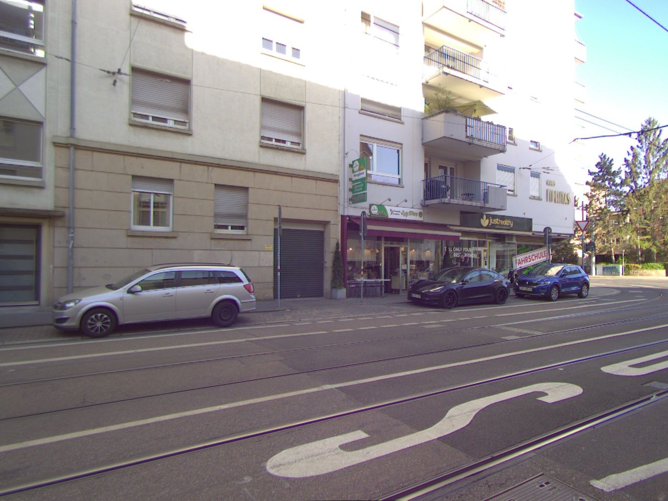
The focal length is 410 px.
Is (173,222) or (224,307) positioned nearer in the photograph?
(224,307)

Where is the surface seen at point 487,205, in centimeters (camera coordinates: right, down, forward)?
(745, -210, 1963)

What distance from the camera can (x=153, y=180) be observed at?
1346 centimetres

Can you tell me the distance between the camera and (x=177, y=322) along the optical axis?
10352mm

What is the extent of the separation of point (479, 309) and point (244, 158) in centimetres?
944

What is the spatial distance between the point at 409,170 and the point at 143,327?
510 inches

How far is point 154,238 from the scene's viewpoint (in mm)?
13264

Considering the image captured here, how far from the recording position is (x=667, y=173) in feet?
161

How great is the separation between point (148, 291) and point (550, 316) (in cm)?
1002

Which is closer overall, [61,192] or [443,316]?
[443,316]

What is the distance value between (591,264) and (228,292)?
6008cm

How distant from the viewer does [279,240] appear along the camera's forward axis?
621 inches

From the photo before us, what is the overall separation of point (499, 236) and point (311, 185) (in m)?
12.6

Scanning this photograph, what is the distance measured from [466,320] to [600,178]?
60719mm

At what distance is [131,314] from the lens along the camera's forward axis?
30.8 feet

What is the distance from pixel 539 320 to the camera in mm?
9898

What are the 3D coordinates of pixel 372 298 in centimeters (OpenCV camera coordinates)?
(145, 173, 1539)

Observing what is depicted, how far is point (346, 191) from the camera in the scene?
16924mm

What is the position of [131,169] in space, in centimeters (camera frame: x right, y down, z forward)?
(-617, -237, 1293)

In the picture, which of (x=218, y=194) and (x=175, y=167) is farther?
(x=218, y=194)

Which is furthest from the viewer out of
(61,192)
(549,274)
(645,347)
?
(549,274)

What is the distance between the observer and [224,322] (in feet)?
34.5

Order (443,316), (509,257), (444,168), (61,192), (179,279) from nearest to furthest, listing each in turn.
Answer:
(179,279) → (443,316) → (61,192) → (444,168) → (509,257)
